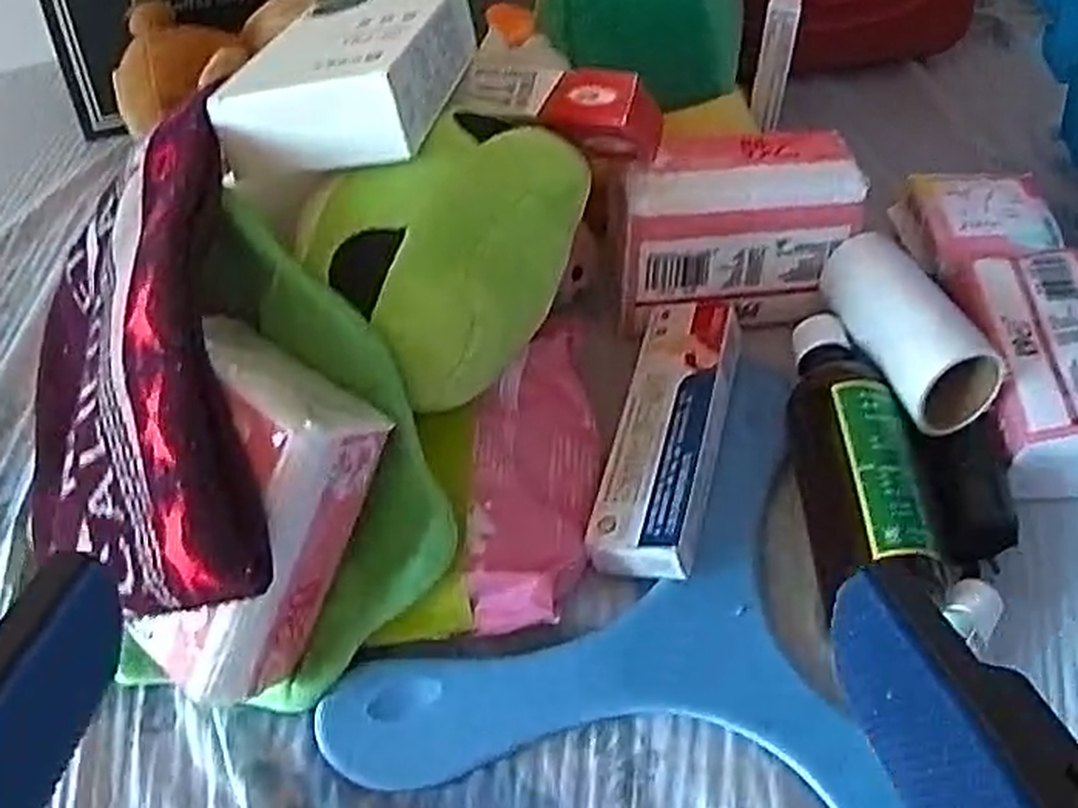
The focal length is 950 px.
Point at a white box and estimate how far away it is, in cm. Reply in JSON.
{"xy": [343, 73], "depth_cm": 30.5}
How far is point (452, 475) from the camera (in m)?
0.335
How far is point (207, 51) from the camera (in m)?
0.497
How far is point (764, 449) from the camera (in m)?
0.376
